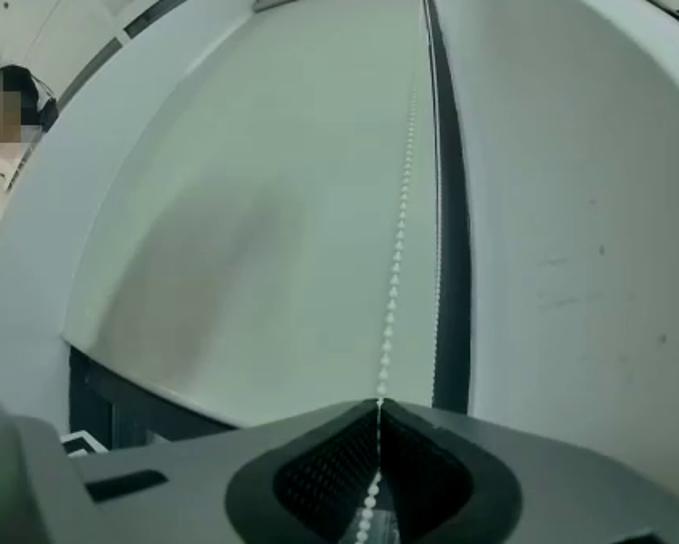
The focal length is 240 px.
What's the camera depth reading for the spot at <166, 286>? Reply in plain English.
The spot at <166, 286> is at a depth of 32.2 centimeters.
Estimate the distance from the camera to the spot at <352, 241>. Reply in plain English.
The spot at <352, 241> has a depth from the camera of 26.4 centimeters.
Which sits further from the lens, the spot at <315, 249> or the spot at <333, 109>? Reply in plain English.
As for the spot at <333, 109> and the spot at <315, 249>, the farther away is the spot at <333, 109>.
